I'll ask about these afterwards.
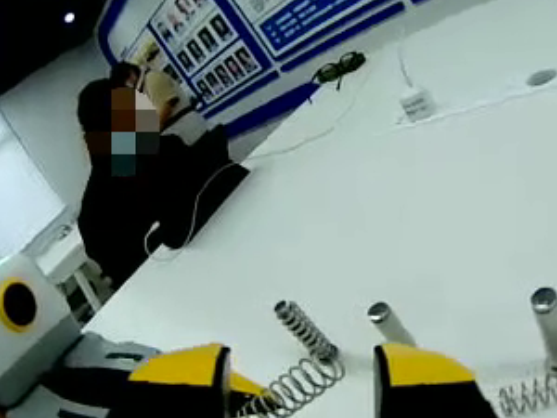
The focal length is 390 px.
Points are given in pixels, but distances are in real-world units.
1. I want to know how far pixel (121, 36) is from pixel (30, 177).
roughly 1.97 m
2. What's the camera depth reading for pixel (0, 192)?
roughly 3.70 m
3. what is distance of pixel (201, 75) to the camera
roughly 3.60 m
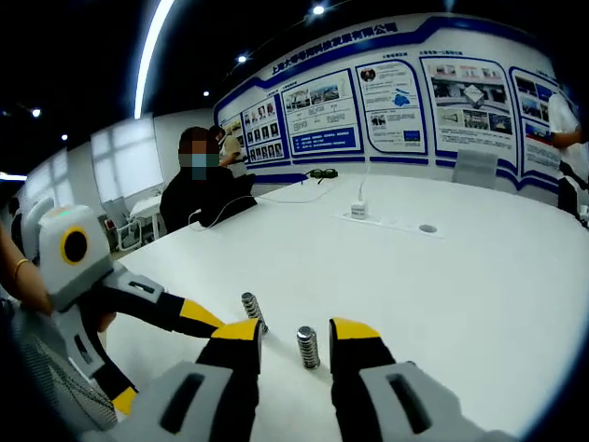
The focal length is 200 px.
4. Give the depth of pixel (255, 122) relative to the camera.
roughly 3.16 m
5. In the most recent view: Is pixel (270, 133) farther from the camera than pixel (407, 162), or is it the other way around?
pixel (270, 133)
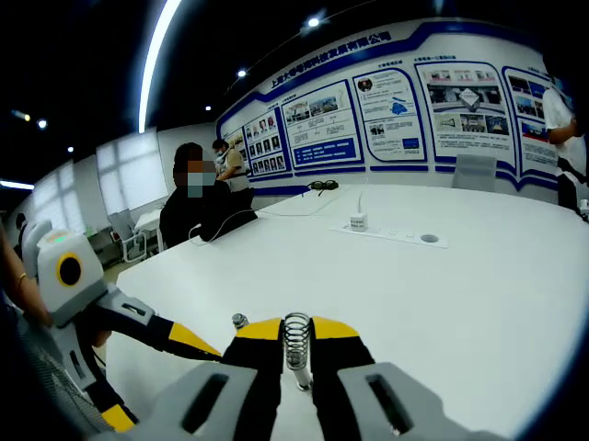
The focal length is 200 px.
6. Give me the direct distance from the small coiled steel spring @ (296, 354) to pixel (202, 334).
roughly 0.17 m
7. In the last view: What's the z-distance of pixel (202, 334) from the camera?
roughly 0.21 m
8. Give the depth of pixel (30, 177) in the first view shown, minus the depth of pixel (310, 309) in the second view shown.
3.70 m
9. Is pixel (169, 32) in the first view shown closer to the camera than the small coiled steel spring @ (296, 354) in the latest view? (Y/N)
N
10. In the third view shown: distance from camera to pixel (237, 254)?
roughly 0.45 m
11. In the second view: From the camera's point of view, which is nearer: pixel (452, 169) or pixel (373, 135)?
pixel (452, 169)
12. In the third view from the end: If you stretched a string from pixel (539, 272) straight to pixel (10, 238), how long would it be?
roughly 4.83 m
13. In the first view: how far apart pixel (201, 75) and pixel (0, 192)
roughly 2.74 m
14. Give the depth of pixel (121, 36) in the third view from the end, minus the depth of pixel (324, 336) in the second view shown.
3.73 m
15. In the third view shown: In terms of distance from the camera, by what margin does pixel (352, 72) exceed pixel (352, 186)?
roughly 0.60 m
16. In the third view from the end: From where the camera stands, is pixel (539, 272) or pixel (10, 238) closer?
pixel (539, 272)
